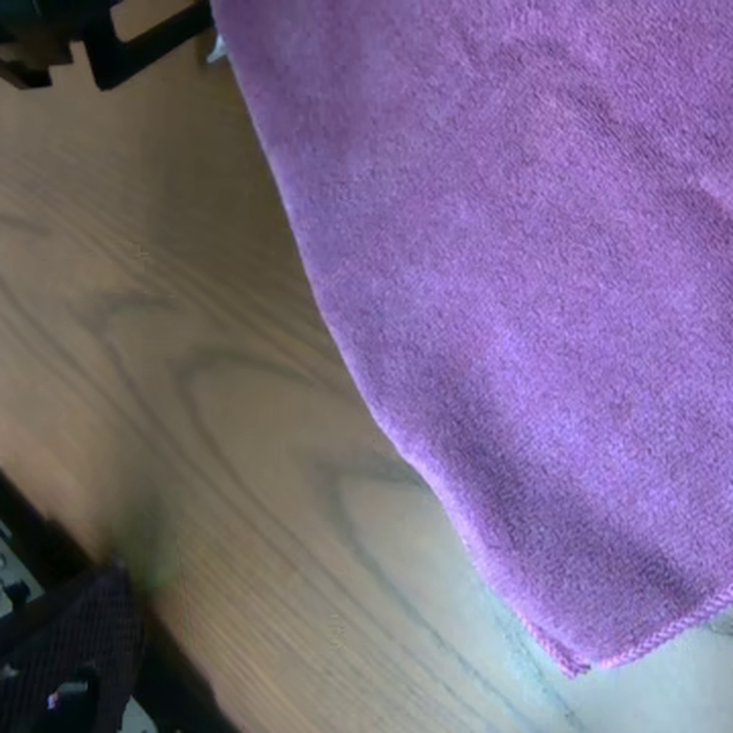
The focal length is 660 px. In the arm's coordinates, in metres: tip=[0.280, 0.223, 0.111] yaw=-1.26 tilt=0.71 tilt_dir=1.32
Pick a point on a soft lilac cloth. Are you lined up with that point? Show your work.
Soft lilac cloth: pixel (693, 224)
Going straight down, the gripper lands at: (679, 458)
Error right in the picture: about 0.002 m
Error up in the picture: about 0.068 m
Picture right, in the arm's axes = (cos(yaw), sin(yaw)) = (cos(-1.26), sin(-1.26)) = (0.306, -0.952)
Picture up, in the arm's axes = (-sin(yaw), cos(yaw)) = (0.952, 0.306)
Move = error right * picture right + error up * picture up = 0.002 * (0.306, -0.952) + 0.068 * (0.952, 0.306) = (0.065, 0.019) m
New position = tip + move = (0.280, 0.223) + (0.065, 0.019) = (0.345, 0.242) m
Distance to move = sqrt(0.065^2 + 0.019^2) = 0.068 m
Lined up (within 0.02 m)? 0.068 >= 0.02, so no
